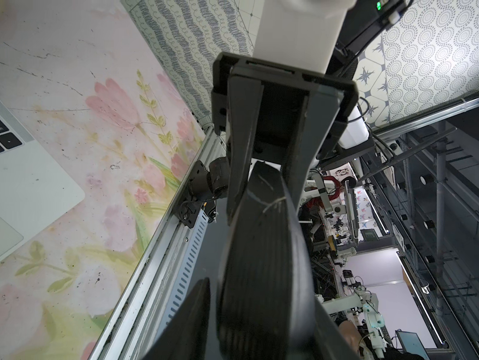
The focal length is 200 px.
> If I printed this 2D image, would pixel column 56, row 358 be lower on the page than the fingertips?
yes
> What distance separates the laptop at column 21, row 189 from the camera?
about 246 mm
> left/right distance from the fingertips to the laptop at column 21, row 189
left: 279 mm
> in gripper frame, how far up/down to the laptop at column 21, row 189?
down: 37 mm
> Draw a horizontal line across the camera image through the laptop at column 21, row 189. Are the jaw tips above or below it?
below
